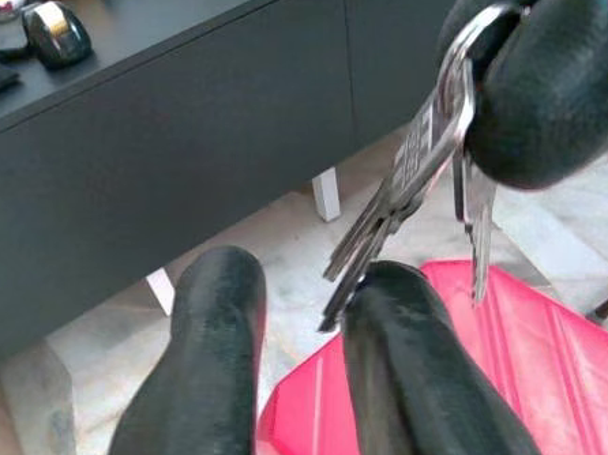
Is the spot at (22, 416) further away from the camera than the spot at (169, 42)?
Yes

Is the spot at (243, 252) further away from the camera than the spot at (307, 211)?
No

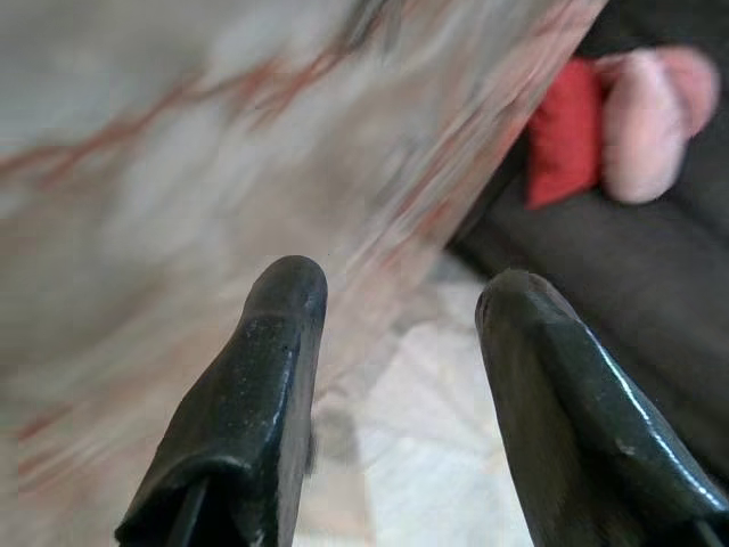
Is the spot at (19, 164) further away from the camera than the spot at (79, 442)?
No

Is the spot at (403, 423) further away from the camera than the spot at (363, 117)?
Yes

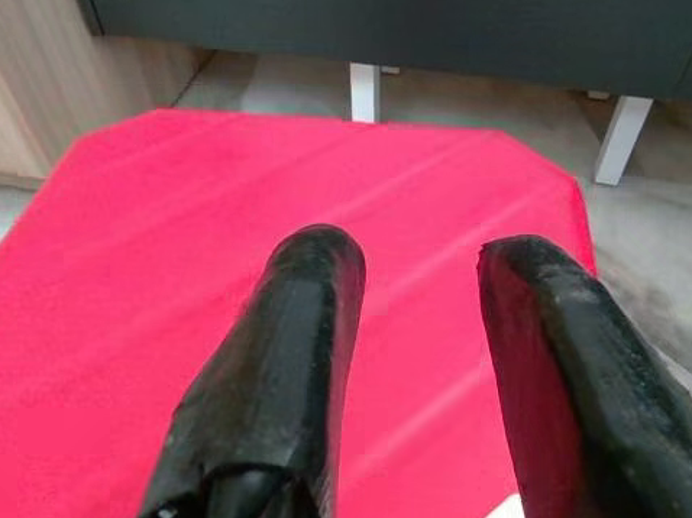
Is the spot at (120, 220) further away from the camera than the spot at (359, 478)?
Yes

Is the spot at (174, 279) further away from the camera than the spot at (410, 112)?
No

